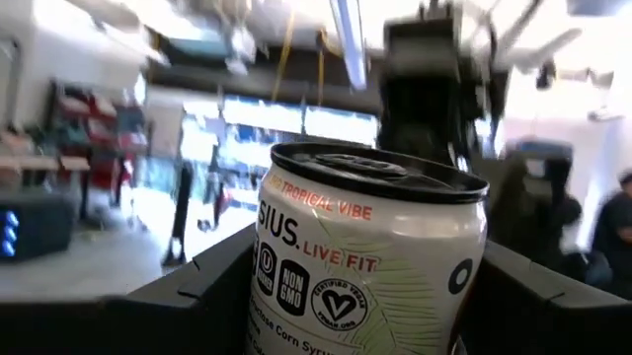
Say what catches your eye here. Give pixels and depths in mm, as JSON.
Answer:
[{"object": "white-and-silver soda can", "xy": [365, 248], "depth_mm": 63}]

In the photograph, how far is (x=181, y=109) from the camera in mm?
4328

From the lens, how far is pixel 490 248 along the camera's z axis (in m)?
0.081

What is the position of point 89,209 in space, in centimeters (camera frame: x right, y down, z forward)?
(-274.7, 34.9, 378.5)

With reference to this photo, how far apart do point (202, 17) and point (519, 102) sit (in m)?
3.758

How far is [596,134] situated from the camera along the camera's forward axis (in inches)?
135.57

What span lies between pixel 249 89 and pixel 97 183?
2.212 meters

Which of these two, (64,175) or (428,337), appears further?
(64,175)

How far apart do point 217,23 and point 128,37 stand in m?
1.317

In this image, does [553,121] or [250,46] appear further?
[250,46]

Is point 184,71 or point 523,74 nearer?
point 523,74

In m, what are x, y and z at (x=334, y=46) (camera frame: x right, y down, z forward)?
(0.196, -1.719, 4.097)

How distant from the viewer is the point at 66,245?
9.866 ft

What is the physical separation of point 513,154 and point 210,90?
4589 millimetres

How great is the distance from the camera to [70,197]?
3101 mm

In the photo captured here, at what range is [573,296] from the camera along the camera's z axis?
0.059 meters

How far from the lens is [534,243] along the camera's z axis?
0.660ft

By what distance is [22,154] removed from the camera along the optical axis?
2894mm
